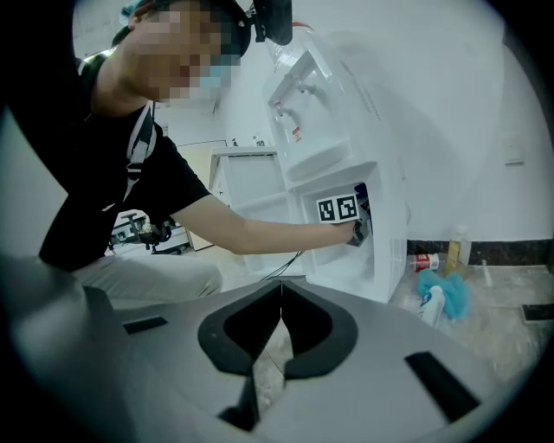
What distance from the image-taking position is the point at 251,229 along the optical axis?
10.76 inches

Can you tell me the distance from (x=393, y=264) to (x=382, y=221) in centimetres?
11.3

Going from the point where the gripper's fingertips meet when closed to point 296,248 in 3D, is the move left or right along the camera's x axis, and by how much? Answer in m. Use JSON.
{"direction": "right", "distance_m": 0.048}

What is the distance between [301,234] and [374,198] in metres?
0.180

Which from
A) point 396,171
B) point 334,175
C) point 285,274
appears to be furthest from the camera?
point 285,274

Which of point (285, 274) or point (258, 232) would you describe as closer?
point (258, 232)

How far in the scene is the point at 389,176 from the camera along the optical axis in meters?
0.209

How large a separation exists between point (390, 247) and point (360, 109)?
0.300 metres

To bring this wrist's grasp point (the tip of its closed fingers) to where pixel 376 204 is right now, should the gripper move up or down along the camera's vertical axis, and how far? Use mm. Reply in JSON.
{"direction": "up", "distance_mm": 86}

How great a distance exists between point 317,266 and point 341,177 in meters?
0.362

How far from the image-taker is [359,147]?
20.6cm

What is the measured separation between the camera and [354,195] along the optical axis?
0.288 metres

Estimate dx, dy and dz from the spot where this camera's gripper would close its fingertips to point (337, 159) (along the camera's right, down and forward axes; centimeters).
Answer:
(13.0, -18.0, 14.0)

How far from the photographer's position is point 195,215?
9.41 inches

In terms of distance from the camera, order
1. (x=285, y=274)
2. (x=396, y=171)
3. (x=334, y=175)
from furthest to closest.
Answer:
(x=285, y=274), (x=334, y=175), (x=396, y=171)

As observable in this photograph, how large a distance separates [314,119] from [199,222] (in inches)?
15.01

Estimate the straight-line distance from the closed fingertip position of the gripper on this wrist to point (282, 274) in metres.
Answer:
0.519

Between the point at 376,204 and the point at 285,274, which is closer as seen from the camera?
the point at 376,204

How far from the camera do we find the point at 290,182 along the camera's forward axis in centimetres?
42.0

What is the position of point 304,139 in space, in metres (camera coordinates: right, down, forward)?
(0.077, -0.238, 0.349)

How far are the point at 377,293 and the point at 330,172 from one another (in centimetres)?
34.5

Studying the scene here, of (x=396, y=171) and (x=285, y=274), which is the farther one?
(x=285, y=274)

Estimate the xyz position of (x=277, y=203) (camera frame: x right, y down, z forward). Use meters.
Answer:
(-0.003, -0.065, 0.520)

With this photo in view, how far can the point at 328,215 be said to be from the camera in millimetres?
311

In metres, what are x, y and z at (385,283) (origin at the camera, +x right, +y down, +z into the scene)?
(0.271, 0.161, 0.256)

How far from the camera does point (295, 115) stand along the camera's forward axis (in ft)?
1.126

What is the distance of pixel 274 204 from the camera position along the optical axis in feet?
1.732
